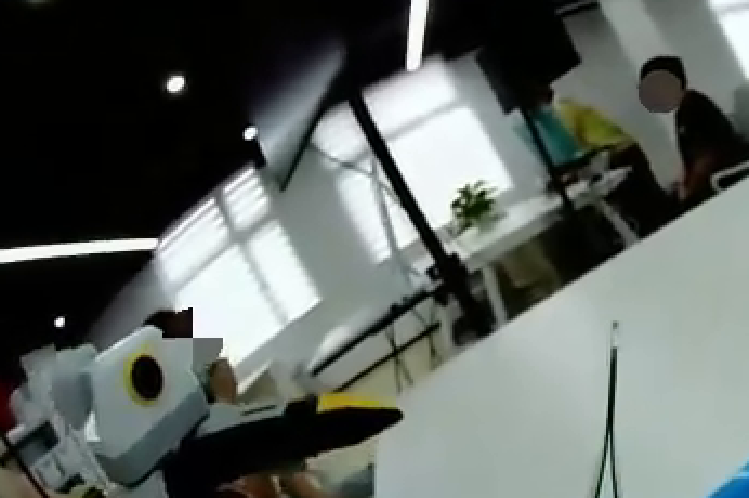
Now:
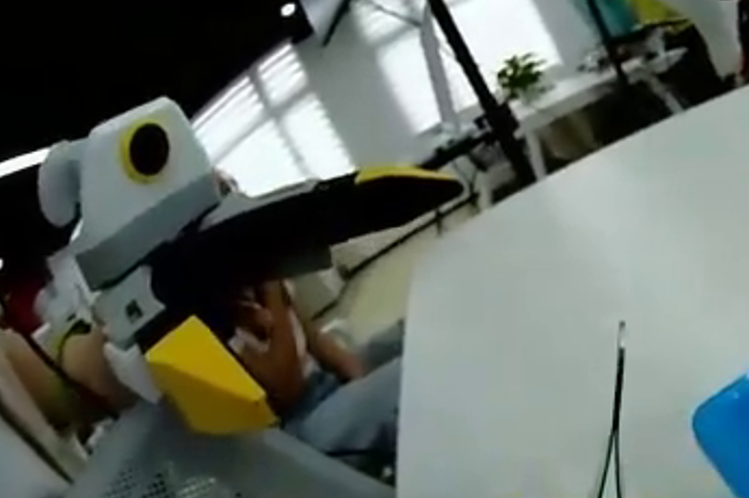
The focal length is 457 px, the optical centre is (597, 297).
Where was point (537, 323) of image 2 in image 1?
[486, 492]
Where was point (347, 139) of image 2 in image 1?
[310, 268]
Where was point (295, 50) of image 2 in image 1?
[258, 175]
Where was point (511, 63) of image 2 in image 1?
[464, 192]
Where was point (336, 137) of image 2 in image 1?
[299, 265]
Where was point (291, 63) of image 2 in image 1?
[254, 188]
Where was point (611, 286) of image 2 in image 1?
[546, 457]
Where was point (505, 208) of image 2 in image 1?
[458, 365]
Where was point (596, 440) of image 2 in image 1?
out of view
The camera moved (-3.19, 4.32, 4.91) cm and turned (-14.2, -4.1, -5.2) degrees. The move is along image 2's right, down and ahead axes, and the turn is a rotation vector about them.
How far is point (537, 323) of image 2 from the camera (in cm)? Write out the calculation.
Same point in image 1: (486, 492)
Lens distortion: too large to triangulate
Depth by eye ≈ 32.3 cm
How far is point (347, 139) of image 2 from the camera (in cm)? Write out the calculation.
Same point in image 1: (310, 268)
Lens distortion: too large to triangulate
Depth by eye ≈ 349.8 cm
